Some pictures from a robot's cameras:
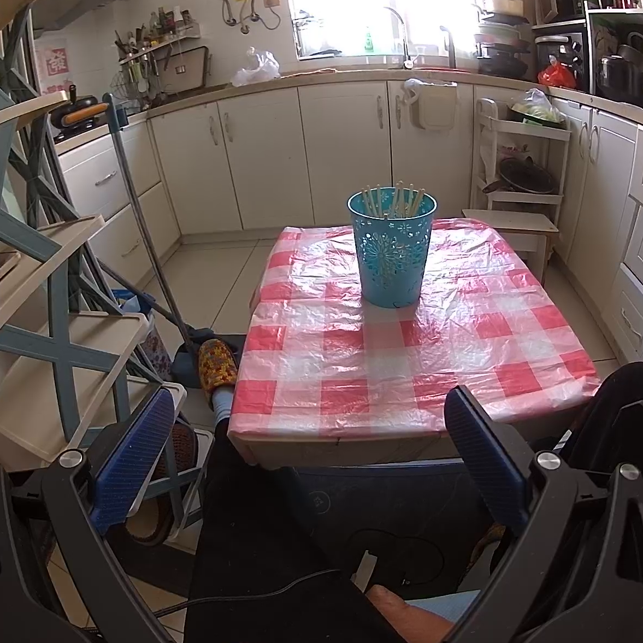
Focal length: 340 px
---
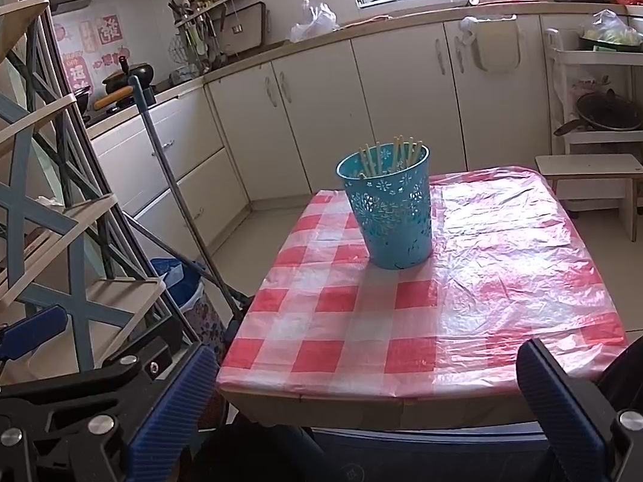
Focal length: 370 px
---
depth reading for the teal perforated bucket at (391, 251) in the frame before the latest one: 18 in
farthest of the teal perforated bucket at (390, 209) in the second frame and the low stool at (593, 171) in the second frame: The low stool
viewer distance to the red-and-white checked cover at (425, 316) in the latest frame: 18 in
